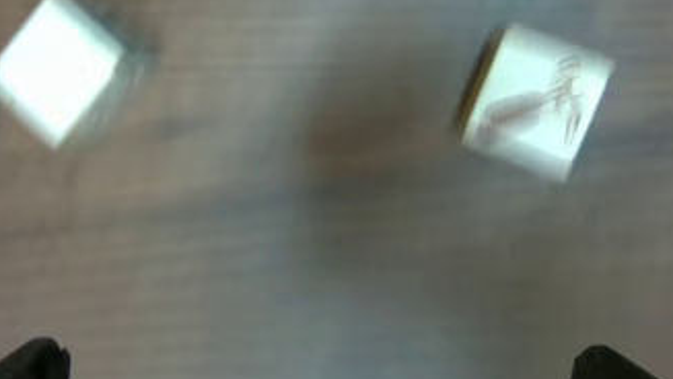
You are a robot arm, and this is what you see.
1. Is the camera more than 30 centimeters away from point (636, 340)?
No.
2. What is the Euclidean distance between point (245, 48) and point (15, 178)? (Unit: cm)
9.4 centimeters.
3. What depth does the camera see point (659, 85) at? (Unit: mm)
202 millimeters.
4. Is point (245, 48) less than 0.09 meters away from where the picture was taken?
No.
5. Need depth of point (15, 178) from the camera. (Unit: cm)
23.1 centimeters.
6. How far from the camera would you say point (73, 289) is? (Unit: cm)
23.6 centimeters.
